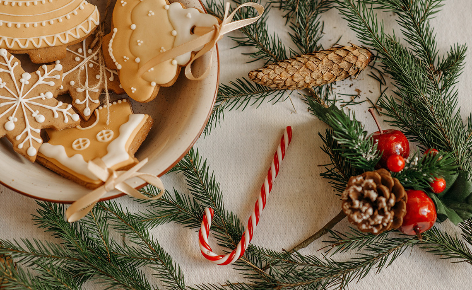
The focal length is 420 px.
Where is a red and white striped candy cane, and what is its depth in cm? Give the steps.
Pixel: (253, 216)
Endpoints: (211, 261), (290, 127)
Apparent size = √((290 − 211)² + (261 − 127)²) = 156 px
Real size ≈ 13.7 cm
Depth = focal length × real size / apparent size = 420 × 13.7 / 156 = 36.9 cm
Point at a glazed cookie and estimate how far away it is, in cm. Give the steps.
Pixel: (97, 143)
Endpoints: (44, 165), (151, 120)
Apparent size = √((151 − 44)² + (165 − 120)²) = 116 px
Real size ≈ 9.2 cm
Depth = focal length × real size / apparent size = 420 × 9.2 / 116 = 33.3 cm
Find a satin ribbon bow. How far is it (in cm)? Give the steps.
Pixel: (111, 185)
Endpoints: (66, 211), (154, 175)
Apparent size = √((154 − 66)² + (211 − 175)²) = 95 px
Real size ≈ 6.9 cm
Depth = focal length × real size / apparent size = 420 × 6.9 / 95 = 30.5 cm
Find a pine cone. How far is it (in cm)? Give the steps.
Pixel: (314, 68)
Endpoints: (251, 80), (372, 56)
Apparent size = √((372 − 251)² + (80 − 56)²) = 123 px
Real size ≈ 10.8 cm
Depth = focal length × real size / apparent size = 420 × 10.8 / 123 = 36.9 cm
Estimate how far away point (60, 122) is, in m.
0.336
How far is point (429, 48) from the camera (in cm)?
38.3
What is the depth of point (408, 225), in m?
0.330
